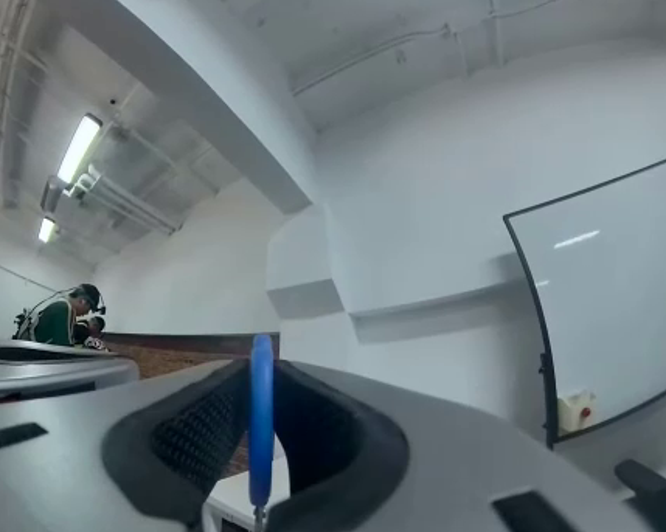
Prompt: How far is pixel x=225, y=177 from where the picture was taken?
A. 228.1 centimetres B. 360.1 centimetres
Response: A.

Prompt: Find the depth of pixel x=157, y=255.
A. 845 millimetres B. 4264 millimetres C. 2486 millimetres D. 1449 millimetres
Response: C.

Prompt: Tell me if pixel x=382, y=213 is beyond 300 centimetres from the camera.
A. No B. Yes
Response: A.

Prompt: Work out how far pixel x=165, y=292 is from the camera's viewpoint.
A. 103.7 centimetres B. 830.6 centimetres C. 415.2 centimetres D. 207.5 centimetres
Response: D.

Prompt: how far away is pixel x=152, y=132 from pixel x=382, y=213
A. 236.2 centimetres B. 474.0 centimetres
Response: A.

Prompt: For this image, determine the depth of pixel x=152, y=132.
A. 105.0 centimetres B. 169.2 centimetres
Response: B.

